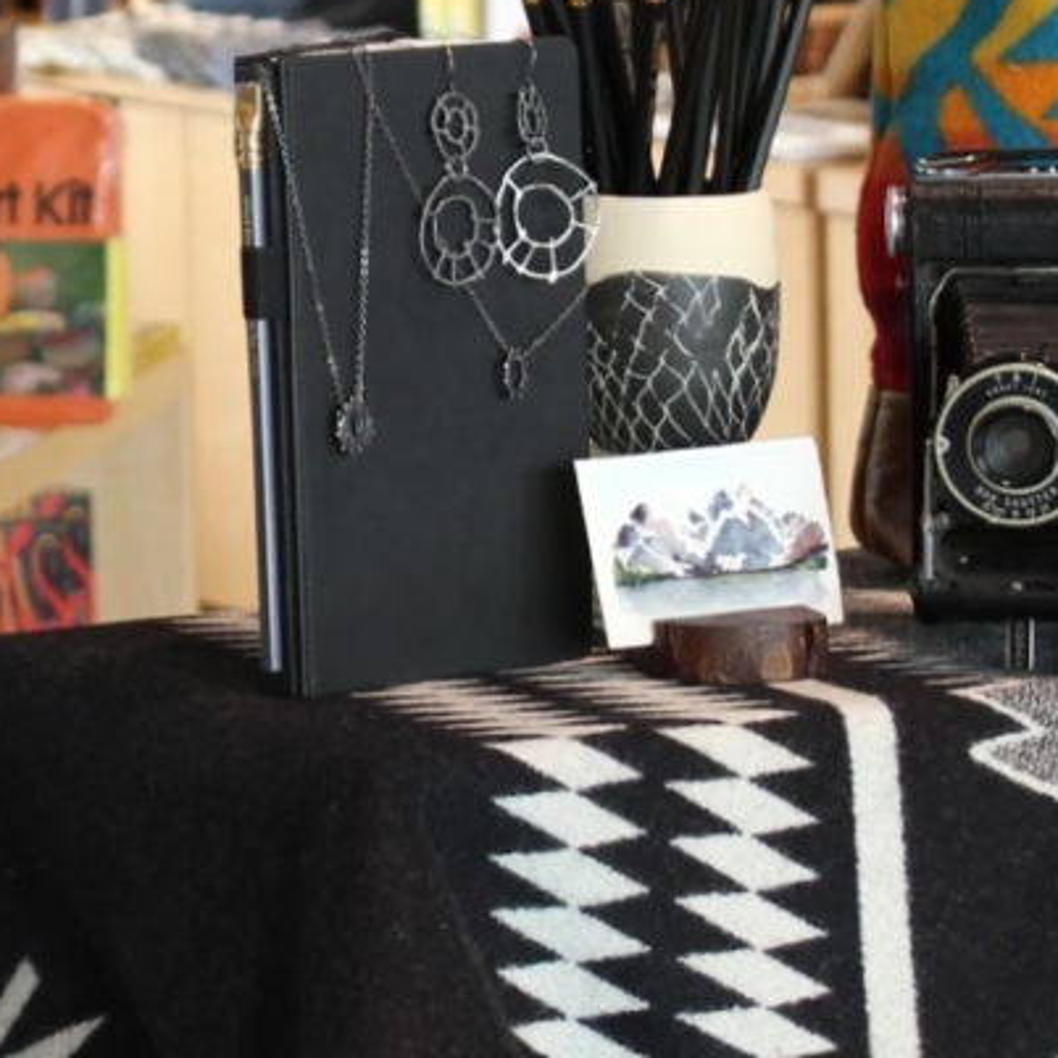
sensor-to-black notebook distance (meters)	1.81
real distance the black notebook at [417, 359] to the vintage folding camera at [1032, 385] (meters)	0.21
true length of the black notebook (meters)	0.21
